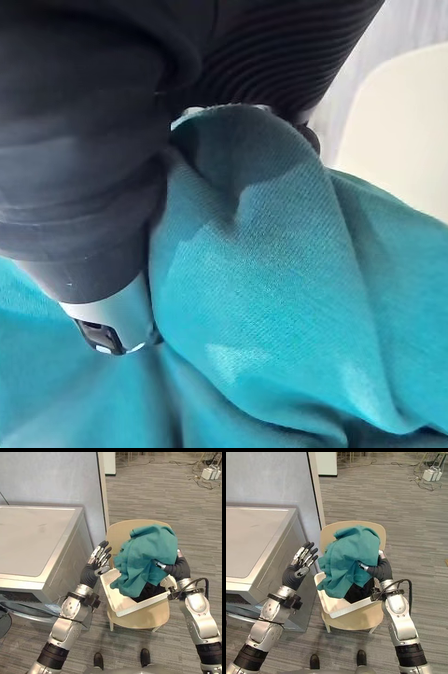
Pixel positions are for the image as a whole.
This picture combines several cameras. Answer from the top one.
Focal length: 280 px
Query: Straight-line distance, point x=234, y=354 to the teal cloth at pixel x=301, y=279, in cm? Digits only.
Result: 2.5
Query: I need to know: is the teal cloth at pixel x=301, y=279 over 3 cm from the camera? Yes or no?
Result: Yes
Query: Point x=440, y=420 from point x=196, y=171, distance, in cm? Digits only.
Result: 8.0
